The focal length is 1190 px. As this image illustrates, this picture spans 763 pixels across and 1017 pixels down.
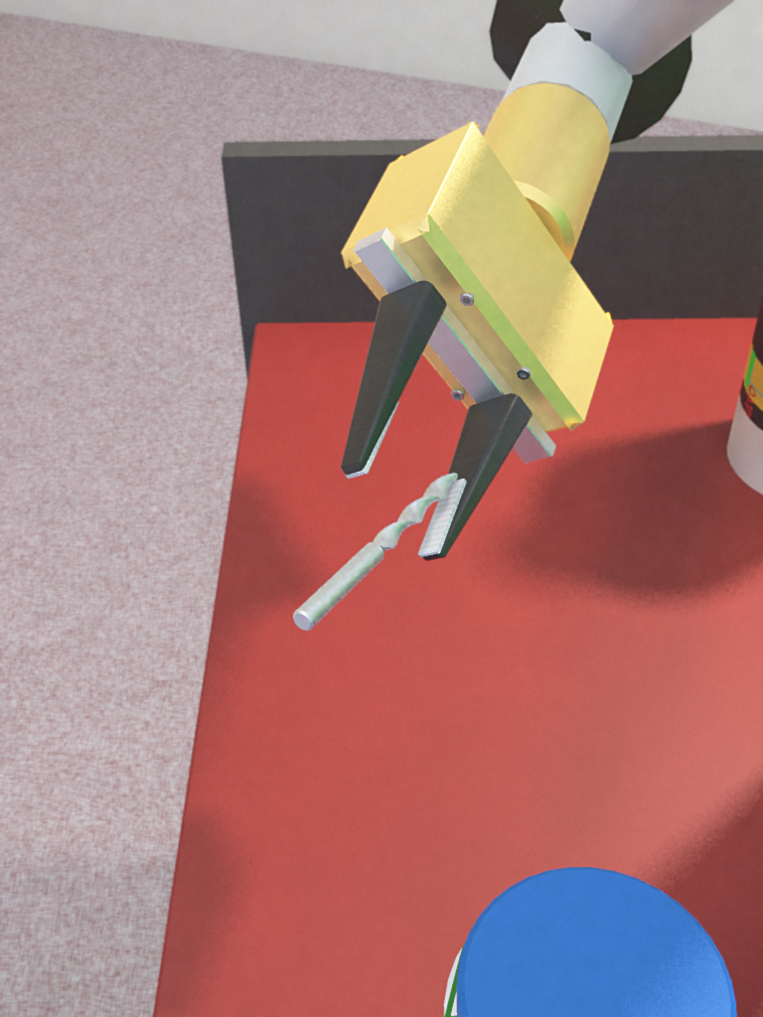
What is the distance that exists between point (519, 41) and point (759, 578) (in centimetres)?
29.9

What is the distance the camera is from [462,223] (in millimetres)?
378

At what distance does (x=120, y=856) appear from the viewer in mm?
1563

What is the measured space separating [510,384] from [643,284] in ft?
1.367

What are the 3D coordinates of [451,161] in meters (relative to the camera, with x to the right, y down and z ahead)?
(0.023, -0.112, 0.382)

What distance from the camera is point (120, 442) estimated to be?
219.0 centimetres

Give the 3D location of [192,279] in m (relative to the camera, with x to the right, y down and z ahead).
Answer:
(-0.413, -0.499, 2.594)

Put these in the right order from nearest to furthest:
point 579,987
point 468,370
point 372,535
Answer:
point 579,987, point 468,370, point 372,535

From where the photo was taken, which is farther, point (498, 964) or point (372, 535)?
point (372, 535)

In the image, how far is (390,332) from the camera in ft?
1.208

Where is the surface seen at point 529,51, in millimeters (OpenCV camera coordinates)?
(61, -188, 488)

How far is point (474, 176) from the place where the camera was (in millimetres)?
389

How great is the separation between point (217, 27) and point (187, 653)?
235.4 centimetres

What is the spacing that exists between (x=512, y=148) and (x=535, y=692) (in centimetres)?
26.4

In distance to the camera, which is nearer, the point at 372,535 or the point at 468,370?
the point at 468,370

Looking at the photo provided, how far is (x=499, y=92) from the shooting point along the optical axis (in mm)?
3264

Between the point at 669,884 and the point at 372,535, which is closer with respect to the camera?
the point at 669,884

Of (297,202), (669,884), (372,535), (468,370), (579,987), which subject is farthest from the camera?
(297,202)

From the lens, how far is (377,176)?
2.408 ft

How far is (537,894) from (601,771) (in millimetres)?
180

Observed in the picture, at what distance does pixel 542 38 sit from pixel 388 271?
0.172 m

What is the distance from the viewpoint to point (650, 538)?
2.132 ft

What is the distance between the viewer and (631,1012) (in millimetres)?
340
